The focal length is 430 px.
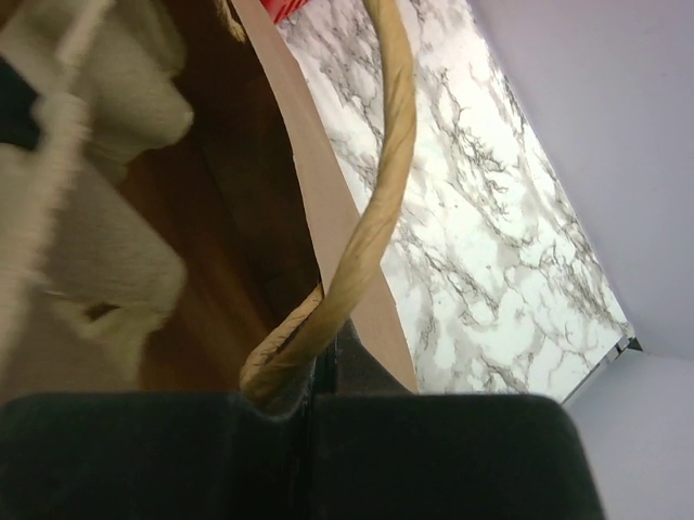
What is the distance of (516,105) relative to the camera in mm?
569

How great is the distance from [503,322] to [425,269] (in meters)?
0.135

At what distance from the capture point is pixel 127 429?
0.107 ft

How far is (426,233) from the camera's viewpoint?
0.513 meters

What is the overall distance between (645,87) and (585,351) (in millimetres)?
350

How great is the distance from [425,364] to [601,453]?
0.874 ft

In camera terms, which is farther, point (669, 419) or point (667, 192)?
point (669, 419)

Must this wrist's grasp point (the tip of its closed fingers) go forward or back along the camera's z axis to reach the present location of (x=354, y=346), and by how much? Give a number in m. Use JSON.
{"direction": "back", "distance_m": 0.044}

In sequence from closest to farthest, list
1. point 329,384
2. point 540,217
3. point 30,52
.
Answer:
point 329,384, point 30,52, point 540,217

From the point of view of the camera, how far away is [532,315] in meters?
0.569

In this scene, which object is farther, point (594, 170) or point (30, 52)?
point (594, 170)

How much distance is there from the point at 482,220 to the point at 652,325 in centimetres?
31.7

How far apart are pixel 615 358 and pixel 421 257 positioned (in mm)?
388

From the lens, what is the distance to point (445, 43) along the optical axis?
1.741 ft

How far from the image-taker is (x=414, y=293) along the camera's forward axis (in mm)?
505

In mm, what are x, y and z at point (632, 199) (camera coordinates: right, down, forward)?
(354, -78, 527)

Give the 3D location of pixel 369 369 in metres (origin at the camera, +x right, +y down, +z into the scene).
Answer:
(0.004, 0.023, 0.090)

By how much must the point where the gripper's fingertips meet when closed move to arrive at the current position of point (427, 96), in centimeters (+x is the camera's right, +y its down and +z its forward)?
(10.1, -22.2, 37.0)

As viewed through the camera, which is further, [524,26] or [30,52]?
[524,26]

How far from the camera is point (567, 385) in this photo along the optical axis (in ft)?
1.930

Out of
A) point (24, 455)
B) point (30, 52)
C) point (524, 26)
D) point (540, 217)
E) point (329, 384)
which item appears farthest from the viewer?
point (540, 217)

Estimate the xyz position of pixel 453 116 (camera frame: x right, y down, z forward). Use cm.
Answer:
(13.0, -18.3, 53.2)

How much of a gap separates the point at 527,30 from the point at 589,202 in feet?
0.782

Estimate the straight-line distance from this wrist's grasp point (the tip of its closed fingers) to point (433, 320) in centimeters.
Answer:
38.3

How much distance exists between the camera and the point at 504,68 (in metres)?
0.564

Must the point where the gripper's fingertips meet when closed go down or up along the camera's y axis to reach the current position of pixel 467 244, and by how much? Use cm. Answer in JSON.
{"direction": "up", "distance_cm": 4.2}

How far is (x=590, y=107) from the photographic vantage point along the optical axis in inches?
19.83
